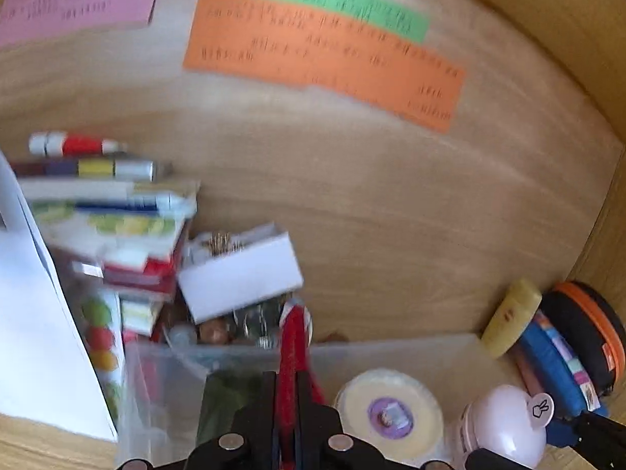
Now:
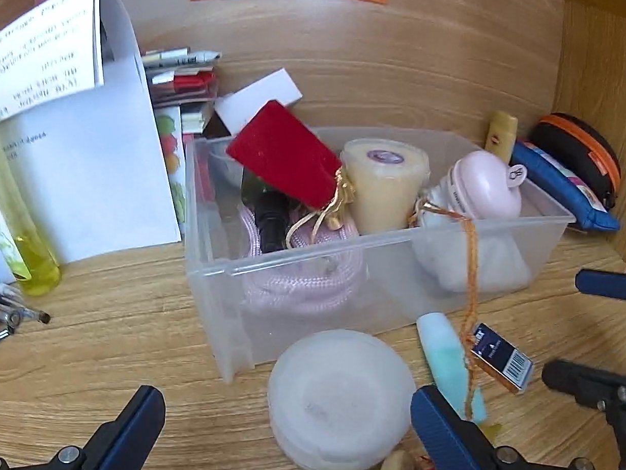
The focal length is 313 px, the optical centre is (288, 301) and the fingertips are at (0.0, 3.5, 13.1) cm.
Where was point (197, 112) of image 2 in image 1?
[144, 304]
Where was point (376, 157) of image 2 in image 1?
[379, 418]
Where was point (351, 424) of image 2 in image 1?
out of view
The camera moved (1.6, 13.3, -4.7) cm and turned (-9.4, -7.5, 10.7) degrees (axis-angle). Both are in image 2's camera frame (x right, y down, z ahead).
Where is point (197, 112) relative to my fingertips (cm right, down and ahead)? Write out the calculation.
Same point in image 1: (144, 304)
Lens distortion: too large to triangulate
Estimated depth ≈ 20.0 cm
Right of the camera ≈ -6.9 cm
Down from the camera ≈ -14.4 cm
Offset = (right, down, depth) - fingertips = (-6.9, -14.4, 20.0) - (0.0, 3.5, 13.1) = (-6.9, -17.9, 6.9) cm
If I closed now, would that point be between the fingertips? no
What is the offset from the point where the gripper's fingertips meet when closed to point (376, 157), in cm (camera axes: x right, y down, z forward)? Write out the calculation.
Same point in image 1: (379, 418)
Lens distortion: too large to triangulate
Estimated depth ≈ 20.5 cm
Right of the camera ≈ 6.4 cm
Down from the camera ≈ -10.5 cm
Offset = (right, down, depth) - fingertips = (6.4, -10.5, 20.5) - (0.0, 3.5, 13.1) = (6.4, -14.0, 7.4) cm
If I closed now, would that point be between the fingertips? no
